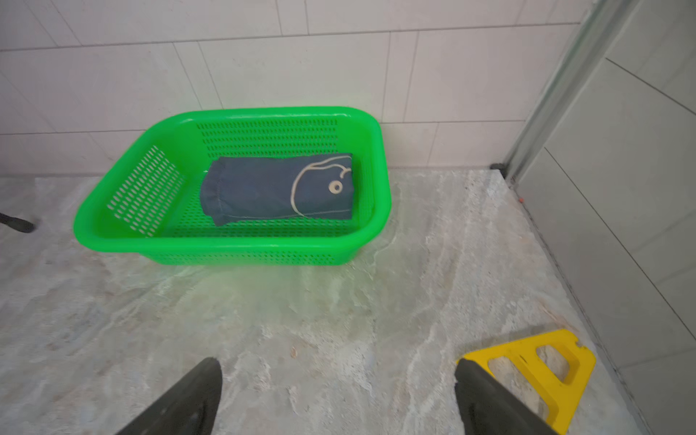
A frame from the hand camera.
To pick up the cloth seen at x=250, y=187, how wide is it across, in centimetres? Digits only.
9.3

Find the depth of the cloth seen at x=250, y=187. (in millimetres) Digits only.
374

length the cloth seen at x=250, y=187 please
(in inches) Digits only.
9.2

